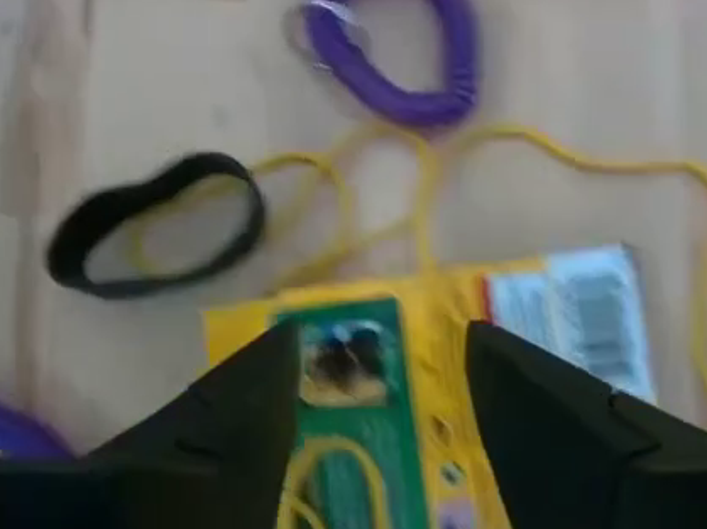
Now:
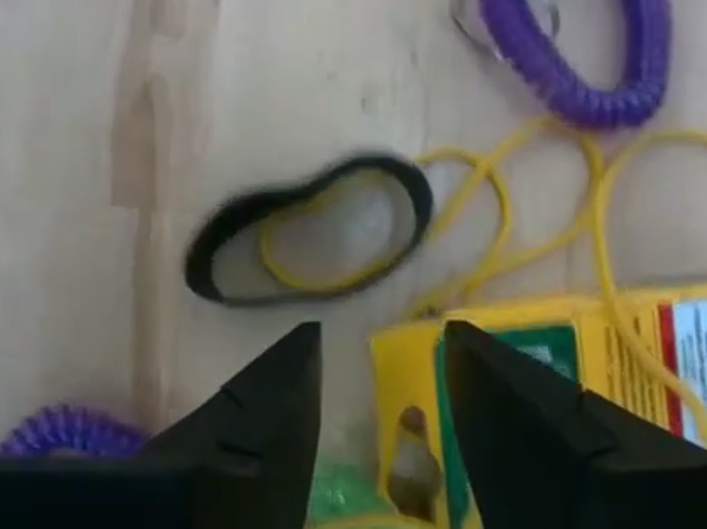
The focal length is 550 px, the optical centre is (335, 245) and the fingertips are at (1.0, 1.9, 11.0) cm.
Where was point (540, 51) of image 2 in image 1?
[354, 62]
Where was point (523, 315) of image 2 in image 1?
[353, 292]
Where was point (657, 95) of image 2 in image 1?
[465, 96]
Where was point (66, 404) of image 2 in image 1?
out of view
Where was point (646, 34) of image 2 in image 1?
[455, 45]
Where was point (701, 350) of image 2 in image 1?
[520, 318]
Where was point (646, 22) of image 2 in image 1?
[454, 35]
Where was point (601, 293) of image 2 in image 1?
[423, 270]
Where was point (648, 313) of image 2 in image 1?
[468, 287]
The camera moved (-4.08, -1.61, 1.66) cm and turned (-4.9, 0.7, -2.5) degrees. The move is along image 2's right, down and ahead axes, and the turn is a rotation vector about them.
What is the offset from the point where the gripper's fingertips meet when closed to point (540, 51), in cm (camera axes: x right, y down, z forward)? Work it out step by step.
Same point in image 1: (354, 62)
Lens distortion: small
With the camera's turn undone = (354, 62) rotated by (4.9, -0.7, 2.5) degrees = (357, 9)
Shift in x = 357 - 540 = -183 px
Pixels from centre = 357 - 335 = 22 px
Depth = (focal length · move right - pixels from centre · move ahead) / shift = (550 · (-4.08) - 22 · 1.66) / (-183) = (-2244 - 36.52) / (-183) = -2280.52 / (-183) = 12.5 cm
Right of the camera = (x - centre x) · depth / focal length = (540 - 335) · 12.5 / 550 = 4.7 cm
Down from the camera = (y - centre y) · depth / focal length = (51 - 245) · 12.5 / 550 = -4.4 cm
From the fingertips = (right, down, depth) - fingertips = (4.7, -4.4, 12.5) - (1.0, 1.9, 11.0) = (3.7, -6.3, 1.5) cm
Between the fingers? no
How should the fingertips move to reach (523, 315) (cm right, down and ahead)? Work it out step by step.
Same point in image 1: (353, 292)
Lens distortion: small
With the camera's turn undone = (353, 292) rotated by (4.9, -0.7, 2.5) degrees = (345, 245)
Shift in x = 345 - 523 = -178 px
Pixels from centre = 345 - 335 = 10 px
Depth = (focal length · move right - pixels from centre · move ahead) / shift = (550 · (-4.08) - 10 · 1.66) / (-178) = (-2244 - 16.6) / (-178) = -2260.6 / (-178) = 12.7 cm
Right of the camera = (x - centre x) · depth / focal length = (523 - 335) · 12.7 / 550 = 4.3 cm
Down from the camera = (y - centre y) · depth / focal length = (315 - 245) · 12.7 / 550 = 1.6 cm
From the fingertips = (right, down, depth) - fingertips = (4.3, 1.6, 12.7) - (1.0, 1.9, 11.0) = (3.3, -0.3, 1.7) cm
Between the fingers? no
